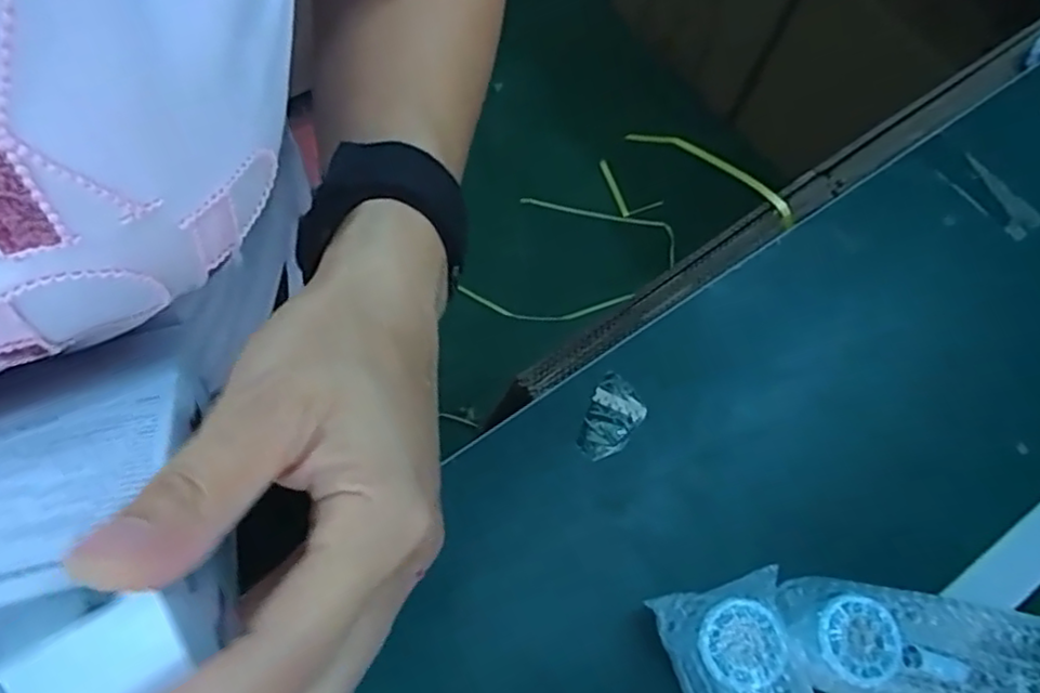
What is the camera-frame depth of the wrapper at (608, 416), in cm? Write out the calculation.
Edge pixels: (631, 386), (583, 452)
Physical span across the line of sight ≈ 6.7 cm
Span in pixels = √((631 - 583)² + (452 - 386)²) = 82 px
Focal length ≈ 690 px
Depth = focal length × physical span / span in pixels = 690 × 6.7 / 82 = 56.4 cm
